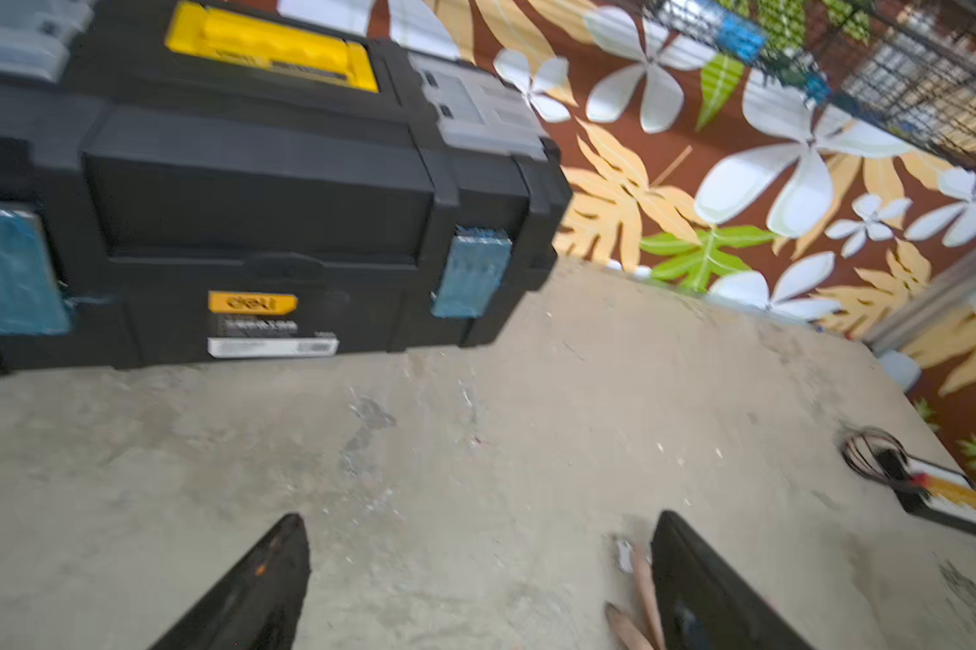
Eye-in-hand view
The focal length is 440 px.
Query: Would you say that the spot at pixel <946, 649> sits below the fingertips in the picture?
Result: yes
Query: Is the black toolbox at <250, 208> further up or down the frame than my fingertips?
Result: up
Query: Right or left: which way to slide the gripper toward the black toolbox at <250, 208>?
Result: left
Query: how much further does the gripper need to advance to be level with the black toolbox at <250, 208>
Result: 6.6 in
